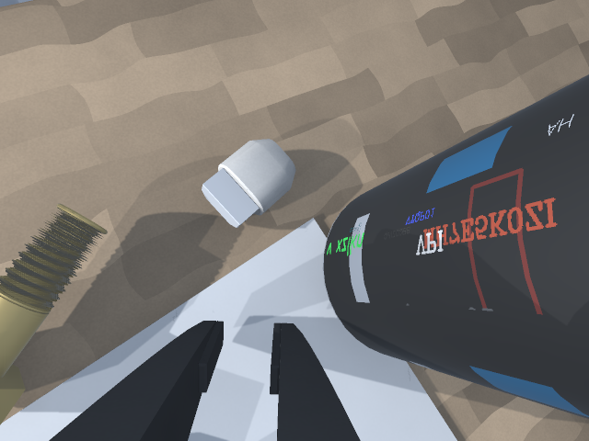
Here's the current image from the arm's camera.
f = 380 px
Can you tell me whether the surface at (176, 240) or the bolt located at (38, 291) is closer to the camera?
the bolt located at (38, 291)

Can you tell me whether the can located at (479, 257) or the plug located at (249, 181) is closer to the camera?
the can

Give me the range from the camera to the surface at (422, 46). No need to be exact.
~18 cm

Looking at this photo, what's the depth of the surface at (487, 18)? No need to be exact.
~19 cm

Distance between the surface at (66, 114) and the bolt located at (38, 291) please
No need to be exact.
~6 cm

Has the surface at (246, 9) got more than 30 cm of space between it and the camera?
nope

